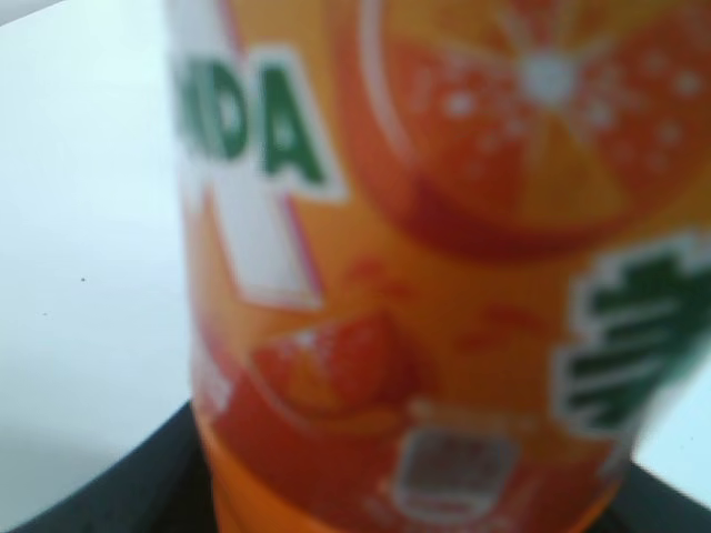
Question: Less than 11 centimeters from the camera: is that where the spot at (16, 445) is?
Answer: no

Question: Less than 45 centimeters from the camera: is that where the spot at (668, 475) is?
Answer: yes

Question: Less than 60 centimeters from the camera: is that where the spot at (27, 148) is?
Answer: yes

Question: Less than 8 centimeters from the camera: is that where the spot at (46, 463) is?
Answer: no

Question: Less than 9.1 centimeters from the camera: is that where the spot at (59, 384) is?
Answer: no

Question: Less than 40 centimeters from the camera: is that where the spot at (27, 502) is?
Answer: yes

